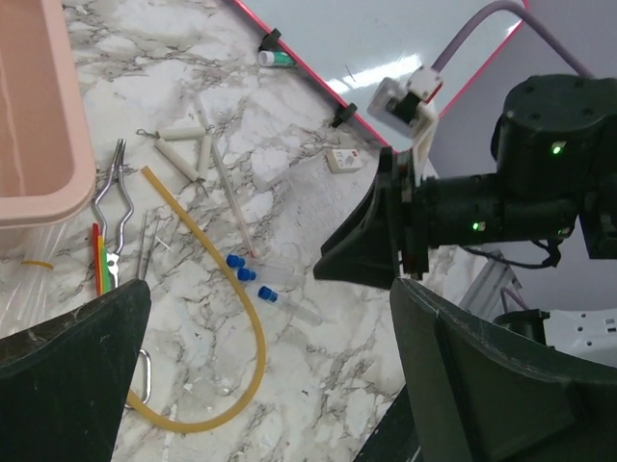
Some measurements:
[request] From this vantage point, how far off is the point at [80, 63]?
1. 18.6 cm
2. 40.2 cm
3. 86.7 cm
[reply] 2.
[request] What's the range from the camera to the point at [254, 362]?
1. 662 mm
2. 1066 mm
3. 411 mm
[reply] 3.
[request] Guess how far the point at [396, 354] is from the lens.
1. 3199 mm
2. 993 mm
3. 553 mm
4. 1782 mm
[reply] 3.
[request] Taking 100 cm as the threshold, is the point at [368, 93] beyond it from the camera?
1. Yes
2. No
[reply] 2.
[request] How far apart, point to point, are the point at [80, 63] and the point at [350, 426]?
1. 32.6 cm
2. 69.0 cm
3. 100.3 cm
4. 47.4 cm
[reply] 4.
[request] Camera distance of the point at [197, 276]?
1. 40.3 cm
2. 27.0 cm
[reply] 1.
